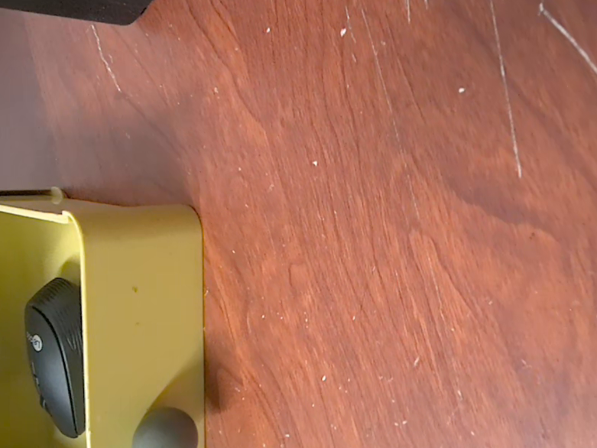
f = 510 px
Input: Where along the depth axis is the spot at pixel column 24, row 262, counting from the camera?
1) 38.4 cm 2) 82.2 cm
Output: 1
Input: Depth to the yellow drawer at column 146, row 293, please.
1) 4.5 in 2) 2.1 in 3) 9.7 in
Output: 3
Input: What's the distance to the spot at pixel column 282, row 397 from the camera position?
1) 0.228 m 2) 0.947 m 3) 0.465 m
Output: 1
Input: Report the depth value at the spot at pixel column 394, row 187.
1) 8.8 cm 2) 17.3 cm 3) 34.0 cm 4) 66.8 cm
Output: 2
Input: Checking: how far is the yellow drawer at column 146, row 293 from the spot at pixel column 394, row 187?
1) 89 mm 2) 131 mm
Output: 2
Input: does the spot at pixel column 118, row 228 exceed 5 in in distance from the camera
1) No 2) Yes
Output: 2
